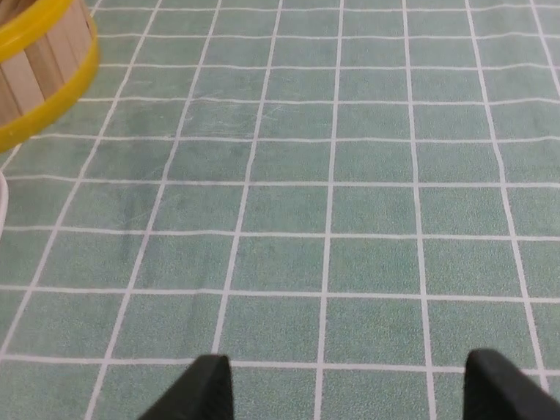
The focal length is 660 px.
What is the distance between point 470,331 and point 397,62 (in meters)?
0.222

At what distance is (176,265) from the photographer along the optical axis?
0.337 metres

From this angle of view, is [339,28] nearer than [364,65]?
No

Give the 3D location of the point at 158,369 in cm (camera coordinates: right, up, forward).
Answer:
(-5.3, -7.0, 29.4)

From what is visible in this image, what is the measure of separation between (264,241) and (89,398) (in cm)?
11.3

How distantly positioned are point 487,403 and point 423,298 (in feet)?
0.700

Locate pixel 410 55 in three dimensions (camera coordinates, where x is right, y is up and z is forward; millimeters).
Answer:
(90, 107, 458)

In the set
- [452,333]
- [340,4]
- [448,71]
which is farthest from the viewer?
[340,4]

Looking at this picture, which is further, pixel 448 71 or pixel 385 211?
pixel 448 71

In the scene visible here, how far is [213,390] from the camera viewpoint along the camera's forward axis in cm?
10.1

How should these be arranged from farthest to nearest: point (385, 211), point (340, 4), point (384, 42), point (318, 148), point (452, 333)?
1. point (340, 4)
2. point (384, 42)
3. point (318, 148)
4. point (385, 211)
5. point (452, 333)

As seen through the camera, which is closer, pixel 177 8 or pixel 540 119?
pixel 540 119

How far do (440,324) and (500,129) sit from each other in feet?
0.494

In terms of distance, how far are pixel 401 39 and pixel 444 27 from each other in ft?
0.116

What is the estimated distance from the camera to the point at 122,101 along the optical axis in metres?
0.442

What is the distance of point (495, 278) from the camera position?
31.5 cm

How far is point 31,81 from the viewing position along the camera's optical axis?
1.335 ft

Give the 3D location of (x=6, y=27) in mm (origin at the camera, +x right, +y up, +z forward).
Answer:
(-152, 101, 385)

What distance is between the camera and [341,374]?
0.933ft

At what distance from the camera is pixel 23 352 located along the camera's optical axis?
0.306m

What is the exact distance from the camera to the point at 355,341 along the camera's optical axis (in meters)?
0.296

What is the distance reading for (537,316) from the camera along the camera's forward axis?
0.297m

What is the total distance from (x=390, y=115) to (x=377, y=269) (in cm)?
12.6
